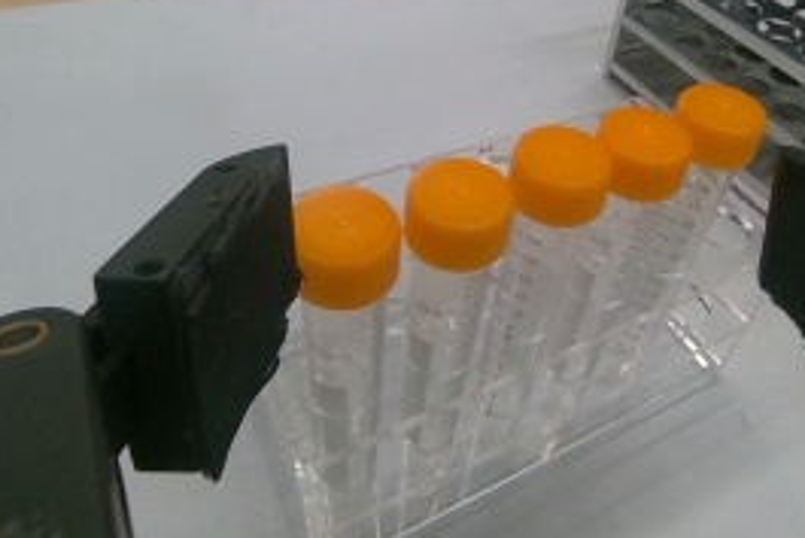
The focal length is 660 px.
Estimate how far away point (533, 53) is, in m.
0.404
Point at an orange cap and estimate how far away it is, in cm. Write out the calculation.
Pixel: (347, 220)
Edges: (347, 186), (347, 308)
Span in the image = 308 − 186 = 122 px
Physical span ≈ 2.2 cm
Distance = focal length × physical span / span in the image = 660 × 2.2 / 122 = 11.9 cm
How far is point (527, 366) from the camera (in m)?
0.167
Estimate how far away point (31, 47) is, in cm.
36.4
